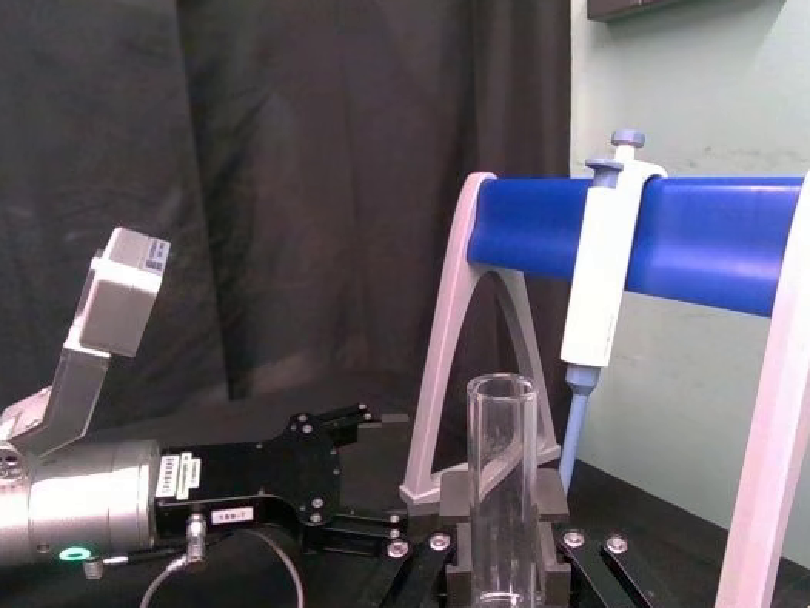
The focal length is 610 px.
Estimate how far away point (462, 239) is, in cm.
49.7
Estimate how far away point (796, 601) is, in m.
0.407
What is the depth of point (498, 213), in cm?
47.3
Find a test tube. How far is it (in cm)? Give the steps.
Location: (512, 417)
Opposite edges: (470, 493), (534, 492)
Size in pixels = √((534 − 470)² + (493 − 492)²) = 64 px
Real size ≈ 1.5 cm
Depth = focal length × real size ÷ size in pixels = 610 × 1.5 ÷ 64 = 14.3 cm
